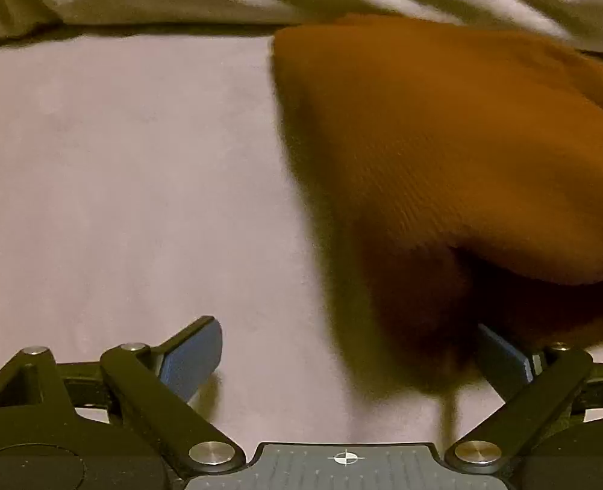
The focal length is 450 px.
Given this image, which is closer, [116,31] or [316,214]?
[316,214]

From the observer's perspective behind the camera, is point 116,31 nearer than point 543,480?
No

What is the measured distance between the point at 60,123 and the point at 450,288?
0.262 metres

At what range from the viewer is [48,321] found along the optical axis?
17.8 cm

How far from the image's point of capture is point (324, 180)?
23.4 centimetres

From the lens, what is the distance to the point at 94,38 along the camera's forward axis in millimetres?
329

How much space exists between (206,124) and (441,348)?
18.5cm

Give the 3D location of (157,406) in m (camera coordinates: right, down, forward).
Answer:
(-0.027, 0.030, 0.077)

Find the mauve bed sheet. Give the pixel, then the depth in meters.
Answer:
(71, 208), 0.218 meters

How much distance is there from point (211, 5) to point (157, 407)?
32.9 cm

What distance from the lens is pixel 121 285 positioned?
19.2cm

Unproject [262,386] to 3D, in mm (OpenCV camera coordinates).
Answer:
(-15, 55, 166)

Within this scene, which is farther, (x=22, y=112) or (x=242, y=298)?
(x=22, y=112)

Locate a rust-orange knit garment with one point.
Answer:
(463,164)

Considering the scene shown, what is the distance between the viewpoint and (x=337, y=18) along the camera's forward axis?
0.323 metres

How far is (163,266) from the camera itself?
0.656 ft

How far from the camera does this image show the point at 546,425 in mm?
67

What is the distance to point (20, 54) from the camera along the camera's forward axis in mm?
319

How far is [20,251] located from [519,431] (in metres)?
0.228
